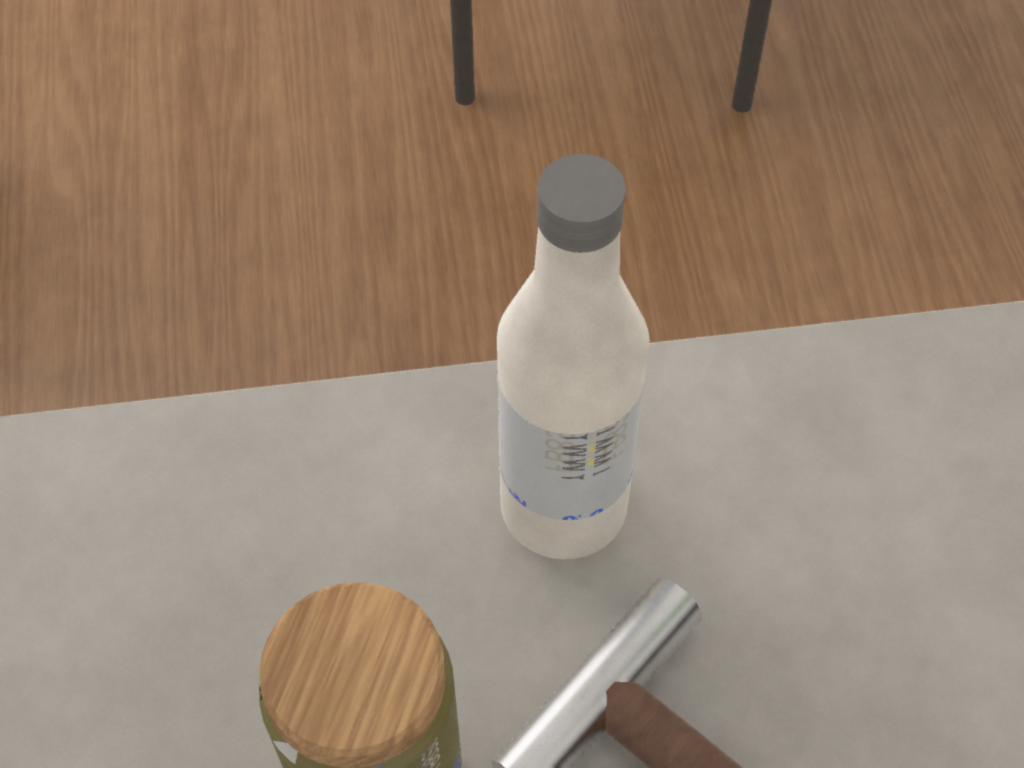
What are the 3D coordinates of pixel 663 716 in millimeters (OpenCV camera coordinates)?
(63, 139, 627)

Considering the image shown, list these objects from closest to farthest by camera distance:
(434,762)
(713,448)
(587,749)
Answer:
(434,762)
(587,749)
(713,448)

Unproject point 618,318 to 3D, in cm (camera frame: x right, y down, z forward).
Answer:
(4.0, -2.4, 56.0)

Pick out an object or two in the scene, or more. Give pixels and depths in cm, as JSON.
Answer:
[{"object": "bottle", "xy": [571, 370], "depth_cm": 56.6}]

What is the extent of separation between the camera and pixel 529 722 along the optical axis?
631 mm

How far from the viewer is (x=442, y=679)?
0.511m

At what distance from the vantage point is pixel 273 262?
1920mm

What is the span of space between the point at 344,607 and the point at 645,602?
0.177 m

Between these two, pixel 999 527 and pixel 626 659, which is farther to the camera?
pixel 999 527

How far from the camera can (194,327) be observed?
6.126ft

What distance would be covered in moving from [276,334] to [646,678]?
128.0 cm

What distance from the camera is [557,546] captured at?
682mm

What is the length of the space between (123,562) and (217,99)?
1.473 metres

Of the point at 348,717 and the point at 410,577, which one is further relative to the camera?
the point at 410,577

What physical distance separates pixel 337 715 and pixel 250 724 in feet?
0.534

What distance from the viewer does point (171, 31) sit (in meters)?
2.137

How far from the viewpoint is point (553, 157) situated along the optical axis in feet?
6.599

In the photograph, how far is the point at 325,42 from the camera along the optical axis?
2.125 m
